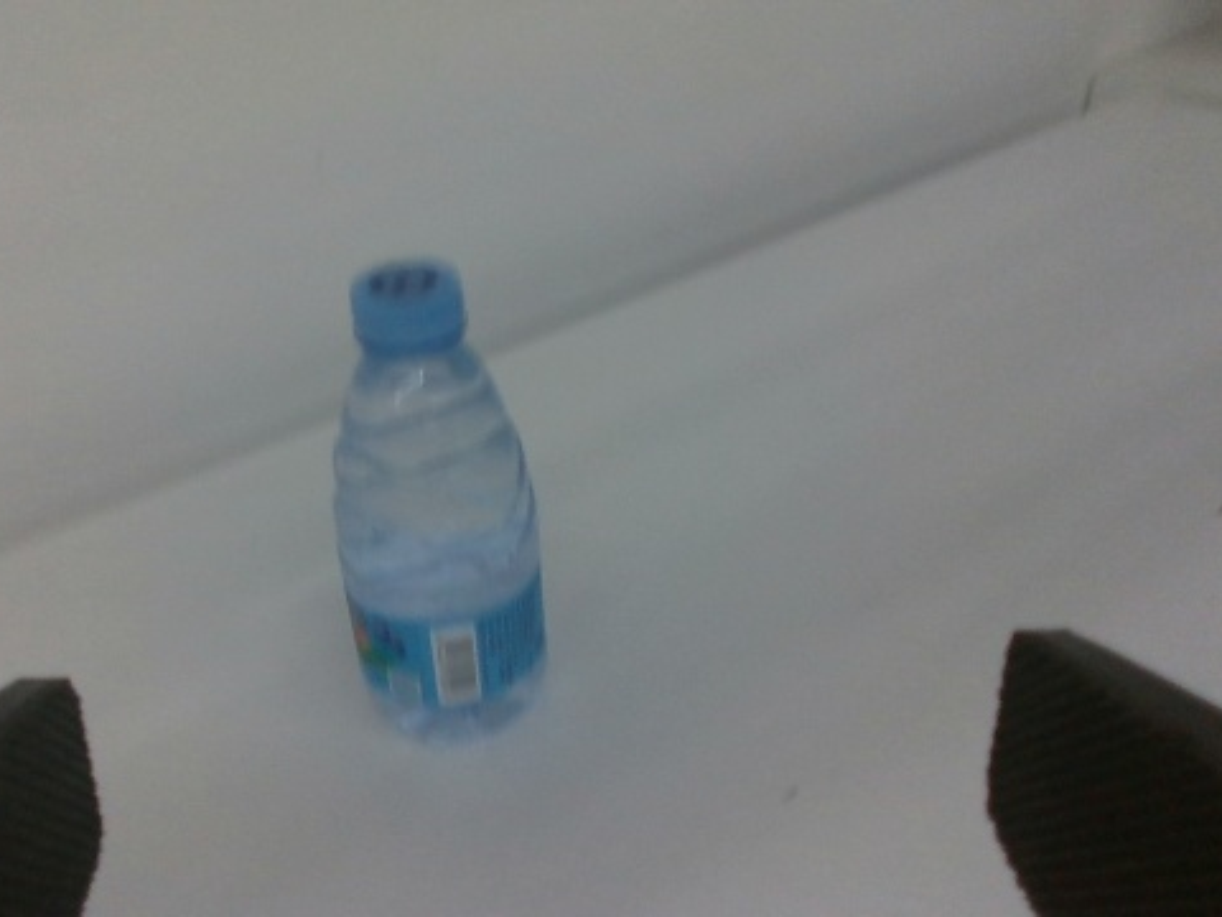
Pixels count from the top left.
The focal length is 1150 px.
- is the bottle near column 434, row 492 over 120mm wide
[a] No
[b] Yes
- [a]
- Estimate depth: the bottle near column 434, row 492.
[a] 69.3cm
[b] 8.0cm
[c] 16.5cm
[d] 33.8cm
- [d]
